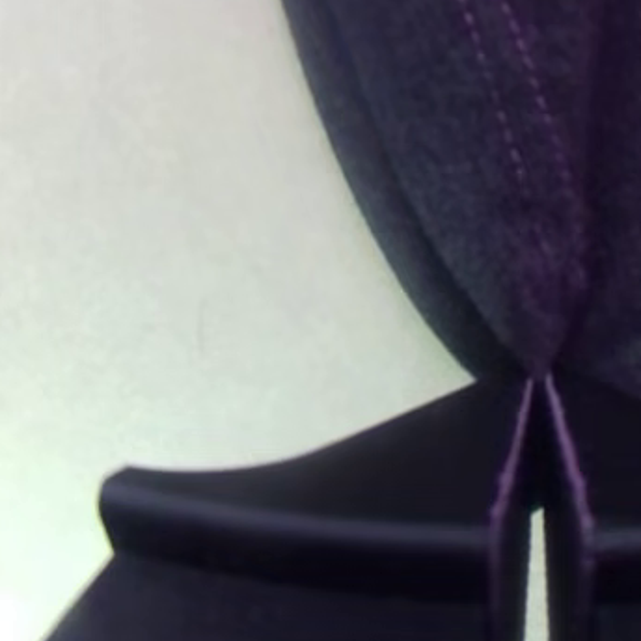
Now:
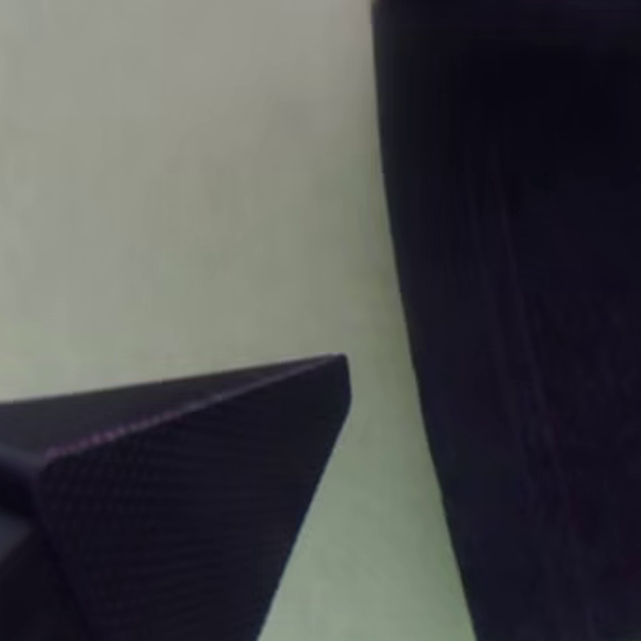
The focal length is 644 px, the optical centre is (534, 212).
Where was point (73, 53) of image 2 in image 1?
out of view
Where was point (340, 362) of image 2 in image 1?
on the gripper
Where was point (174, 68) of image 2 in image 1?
out of view
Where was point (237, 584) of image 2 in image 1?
on the gripper
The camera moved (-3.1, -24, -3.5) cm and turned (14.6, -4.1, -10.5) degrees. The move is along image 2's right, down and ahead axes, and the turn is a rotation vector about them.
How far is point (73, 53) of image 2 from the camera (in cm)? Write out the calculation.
Same point in image 1: out of view, so can't triangulate
Depth ≈ 14.9 cm
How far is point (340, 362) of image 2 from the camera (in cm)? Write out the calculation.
Same point in image 1: it moves with the camera, so can't triangulate
Depth ≈ 10.2 cm
